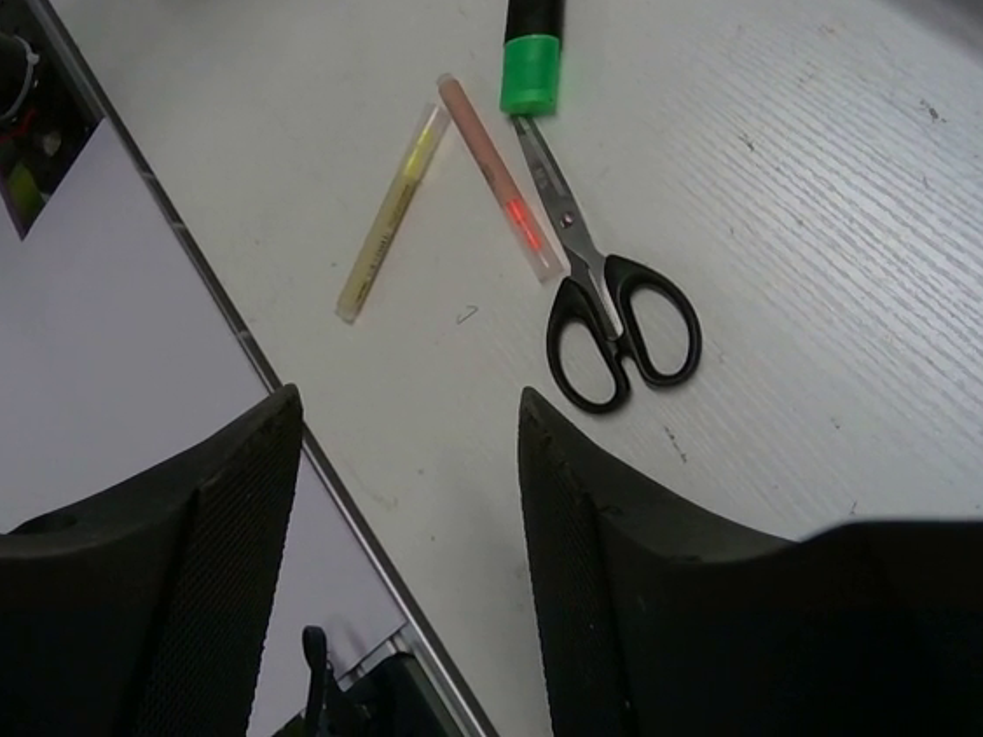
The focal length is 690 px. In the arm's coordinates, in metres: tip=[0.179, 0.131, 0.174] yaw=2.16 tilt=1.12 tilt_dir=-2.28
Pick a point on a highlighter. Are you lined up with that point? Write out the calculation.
Highlighter: at (535, 11)
Spot straight below the gripper: (606, 423)
Offset right in the image: about -0.022 m
Offset up in the image: about 0.188 m
Image right, in the arm's axes = (cos(yaw), sin(yaw)) = (cos(2.16), sin(2.16)) = (-0.556, 0.831)
Image up, in the arm's axes = (-sin(yaw), cos(yaw)) = (-0.831, -0.556)
Move = offset right * image right + offset up * image up = -0.022 * (-0.556, 0.831) + 0.188 * (-0.831, -0.556) = (-0.144, -0.123) m
Target = tip + move = (0.179, 0.131) + (-0.144, -0.123) = (0.035, 0.008) m
Length of the move = sqrt((-0.144)^2 + (-0.123)^2) = 0.189 m
Lined up (within 0.02 m)? 0.189 >= 0.02, so no
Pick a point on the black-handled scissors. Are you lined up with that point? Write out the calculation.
Black-handled scissors: at (598, 292)
Spot straight below the gripper: (606, 423)
Offset right in the image: about -0.001 m
Offset up in the image: about 0.056 m
Image right, in the arm's axes = (cos(yaw), sin(yaw)) = (cos(2.16), sin(2.16)) = (-0.556, 0.831)
Image up, in the arm's axes = (-sin(yaw), cos(yaw)) = (-0.831, -0.556)
Move = offset right * image right + offset up * image up = -0.001 * (-0.556, 0.831) + 0.056 * (-0.831, -0.556) = (-0.046, -0.032) m
Target = tip + move = (0.179, 0.131) + (-0.046, -0.032) = (0.133, 0.099) m
Length of the move = sqrt((-0.046)^2 + (-0.032)^2) = 0.056 m
Lined up (within 0.02 m)? 0.056 >= 0.02, so no
